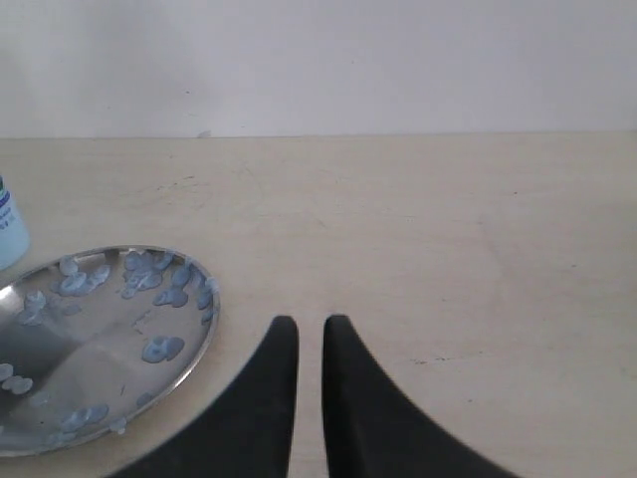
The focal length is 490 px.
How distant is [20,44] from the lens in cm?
61.3

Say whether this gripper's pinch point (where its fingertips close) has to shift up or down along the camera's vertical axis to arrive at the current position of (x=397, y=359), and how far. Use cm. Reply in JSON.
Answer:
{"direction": "down", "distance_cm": 6.8}

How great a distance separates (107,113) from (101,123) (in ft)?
0.072

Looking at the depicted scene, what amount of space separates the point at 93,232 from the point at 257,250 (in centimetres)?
17.6

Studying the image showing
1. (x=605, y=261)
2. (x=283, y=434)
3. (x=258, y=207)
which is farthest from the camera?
(x=258, y=207)

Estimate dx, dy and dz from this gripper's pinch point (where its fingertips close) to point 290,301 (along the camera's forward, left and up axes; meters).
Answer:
(0.282, 0.022, -0.036)

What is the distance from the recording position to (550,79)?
1.962 ft

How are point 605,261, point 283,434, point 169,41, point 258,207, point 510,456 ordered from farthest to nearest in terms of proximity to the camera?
point 169,41 > point 258,207 > point 605,261 > point 510,456 > point 283,434

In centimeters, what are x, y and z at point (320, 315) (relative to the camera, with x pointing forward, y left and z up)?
(10.9, -0.1, -2.1)

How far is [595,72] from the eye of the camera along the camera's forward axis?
23.22 inches

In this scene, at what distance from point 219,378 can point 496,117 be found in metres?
0.479

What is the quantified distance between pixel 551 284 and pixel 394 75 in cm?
32.2

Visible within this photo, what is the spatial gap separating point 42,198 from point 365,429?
0.593 meters

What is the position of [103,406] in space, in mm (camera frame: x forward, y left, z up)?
(327, 141, -124)

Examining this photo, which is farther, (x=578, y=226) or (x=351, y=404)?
(x=578, y=226)

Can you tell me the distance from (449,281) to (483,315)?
0.044 metres

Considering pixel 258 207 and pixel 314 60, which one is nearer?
pixel 258 207

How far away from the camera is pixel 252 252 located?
460 millimetres

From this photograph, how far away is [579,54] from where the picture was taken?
1.896ft

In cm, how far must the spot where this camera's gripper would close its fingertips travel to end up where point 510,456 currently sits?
22.4

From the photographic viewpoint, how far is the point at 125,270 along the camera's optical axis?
443mm

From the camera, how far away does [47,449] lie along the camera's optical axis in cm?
28.9

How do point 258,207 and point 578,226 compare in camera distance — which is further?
point 258,207

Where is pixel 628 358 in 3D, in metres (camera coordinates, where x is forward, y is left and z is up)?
(0.336, -0.212, -0.096)

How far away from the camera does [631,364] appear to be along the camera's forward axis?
0.332 m

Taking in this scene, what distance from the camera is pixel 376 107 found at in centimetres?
63.3

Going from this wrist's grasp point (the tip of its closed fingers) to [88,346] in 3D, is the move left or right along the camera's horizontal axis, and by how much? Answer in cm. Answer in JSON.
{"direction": "left", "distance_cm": 17.3}
